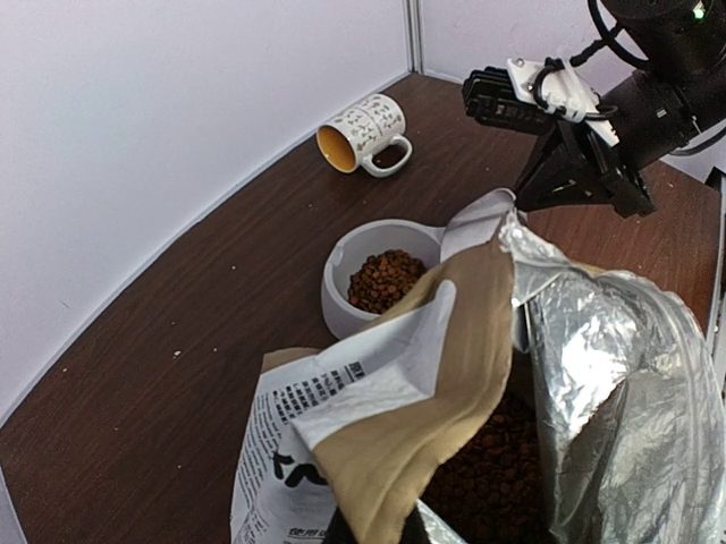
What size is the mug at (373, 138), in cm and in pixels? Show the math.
Physical size ≈ 13.2 cm
Edges: (329, 162), (404, 122)
Size in the image = sqrt((404 - 329)^2 + (162 - 122)^2) = 85 px
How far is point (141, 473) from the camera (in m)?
0.34
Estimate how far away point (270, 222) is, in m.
0.54
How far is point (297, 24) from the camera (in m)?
0.55
